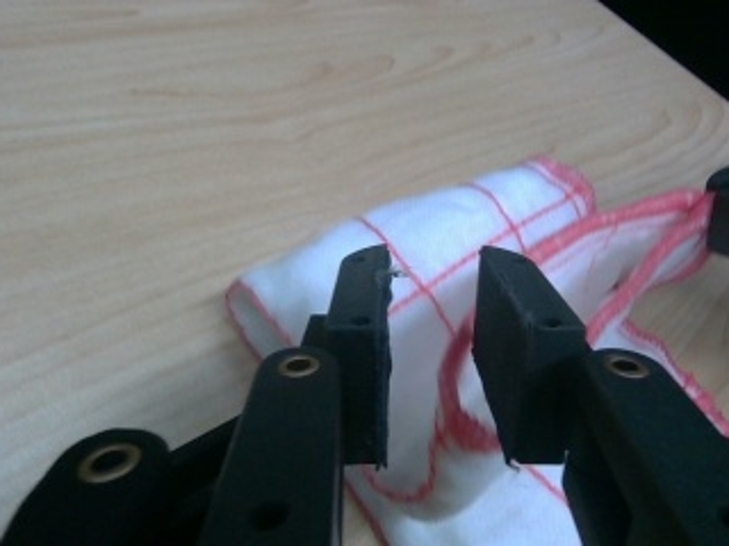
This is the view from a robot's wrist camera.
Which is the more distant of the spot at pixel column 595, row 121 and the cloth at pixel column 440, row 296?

The spot at pixel column 595, row 121.

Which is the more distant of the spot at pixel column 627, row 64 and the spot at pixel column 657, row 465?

The spot at pixel column 627, row 64.

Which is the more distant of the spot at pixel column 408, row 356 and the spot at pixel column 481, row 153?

The spot at pixel column 481, row 153.

